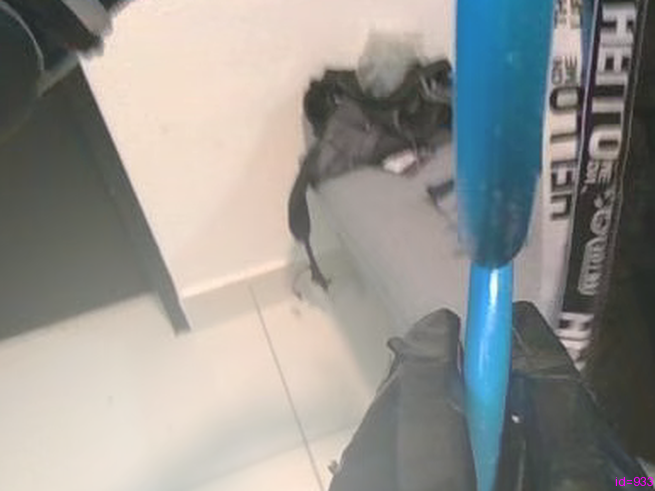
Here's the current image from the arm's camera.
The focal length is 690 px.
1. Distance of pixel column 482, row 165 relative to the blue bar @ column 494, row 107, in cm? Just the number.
0.6
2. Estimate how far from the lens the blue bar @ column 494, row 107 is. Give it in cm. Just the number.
7.0
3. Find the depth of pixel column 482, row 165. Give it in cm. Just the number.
7.3
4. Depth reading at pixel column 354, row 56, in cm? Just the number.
102.9
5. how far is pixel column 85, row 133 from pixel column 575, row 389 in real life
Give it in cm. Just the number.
105.9
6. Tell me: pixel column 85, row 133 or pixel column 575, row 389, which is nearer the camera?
pixel column 575, row 389
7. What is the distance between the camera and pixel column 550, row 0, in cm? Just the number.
6.8
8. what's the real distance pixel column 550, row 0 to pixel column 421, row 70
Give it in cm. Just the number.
99.1
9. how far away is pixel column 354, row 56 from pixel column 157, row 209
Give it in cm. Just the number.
38.8
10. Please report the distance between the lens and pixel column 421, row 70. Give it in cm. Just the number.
102.2
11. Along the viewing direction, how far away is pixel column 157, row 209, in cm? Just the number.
110.4
